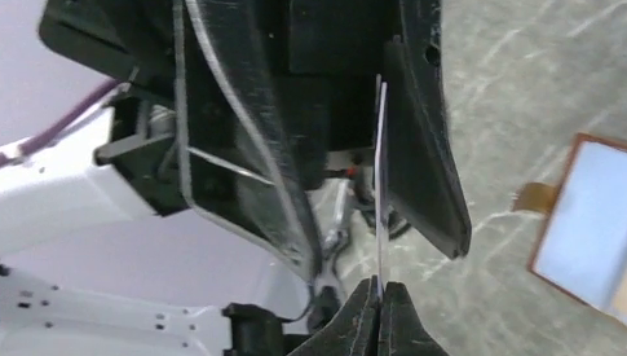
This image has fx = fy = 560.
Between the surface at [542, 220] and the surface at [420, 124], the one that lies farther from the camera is the surface at [542, 220].
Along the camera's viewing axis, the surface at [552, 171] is 15 inches out.
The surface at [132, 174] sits 13 inches from the camera.
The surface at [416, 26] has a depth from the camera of 9 inches.
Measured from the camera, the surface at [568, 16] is 16 inches away.
